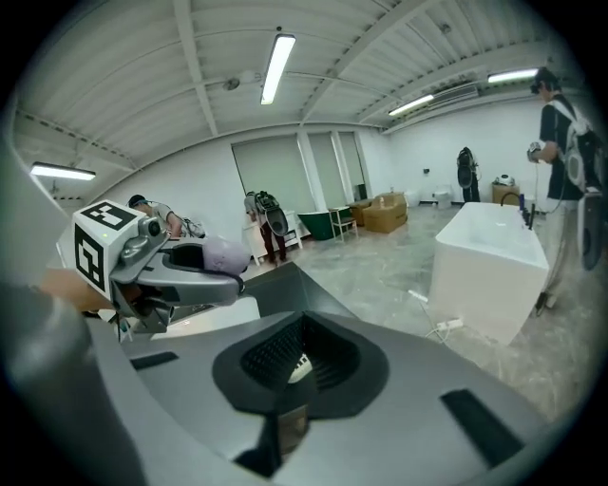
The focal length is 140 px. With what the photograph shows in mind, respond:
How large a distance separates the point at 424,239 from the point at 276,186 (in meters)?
2.84

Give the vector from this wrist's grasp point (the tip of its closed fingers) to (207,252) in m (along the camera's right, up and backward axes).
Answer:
(-0.086, 0.042, -0.016)

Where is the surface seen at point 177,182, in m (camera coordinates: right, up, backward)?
(-2.432, 1.108, -2.084)

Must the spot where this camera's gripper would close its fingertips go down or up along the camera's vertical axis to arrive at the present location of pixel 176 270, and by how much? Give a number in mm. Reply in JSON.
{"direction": "up", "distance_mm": 27}

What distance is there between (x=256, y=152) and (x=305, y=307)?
3221mm

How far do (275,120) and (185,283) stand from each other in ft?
11.00

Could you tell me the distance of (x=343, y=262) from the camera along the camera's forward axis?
183.4 cm

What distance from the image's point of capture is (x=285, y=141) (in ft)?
9.18

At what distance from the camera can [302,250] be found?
2.59 meters

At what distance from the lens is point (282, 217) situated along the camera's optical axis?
1972 mm

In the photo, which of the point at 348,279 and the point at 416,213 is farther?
the point at 416,213

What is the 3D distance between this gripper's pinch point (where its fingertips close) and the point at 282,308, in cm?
26.0

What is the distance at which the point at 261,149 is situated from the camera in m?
2.66

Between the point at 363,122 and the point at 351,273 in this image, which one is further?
the point at 363,122

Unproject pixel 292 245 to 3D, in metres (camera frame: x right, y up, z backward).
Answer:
(-0.268, -0.095, -2.971)

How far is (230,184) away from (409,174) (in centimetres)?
452.2

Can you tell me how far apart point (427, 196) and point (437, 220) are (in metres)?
1.44

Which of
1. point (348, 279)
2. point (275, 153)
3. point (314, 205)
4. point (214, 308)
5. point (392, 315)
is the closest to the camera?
point (214, 308)

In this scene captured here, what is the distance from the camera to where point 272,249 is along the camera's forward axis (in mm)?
2271

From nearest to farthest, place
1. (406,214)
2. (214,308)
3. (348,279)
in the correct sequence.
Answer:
1. (214,308)
2. (348,279)
3. (406,214)

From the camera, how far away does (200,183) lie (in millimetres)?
2266

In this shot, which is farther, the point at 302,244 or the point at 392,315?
the point at 302,244

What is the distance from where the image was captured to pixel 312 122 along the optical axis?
2.72 meters

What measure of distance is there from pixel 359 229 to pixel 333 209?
843 mm

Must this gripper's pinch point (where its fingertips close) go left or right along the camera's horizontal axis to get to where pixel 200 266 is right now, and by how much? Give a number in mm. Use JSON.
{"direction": "left", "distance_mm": 126}

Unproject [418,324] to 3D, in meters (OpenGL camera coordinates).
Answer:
(0.781, -0.575, -0.752)

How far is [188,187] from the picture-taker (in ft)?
7.18
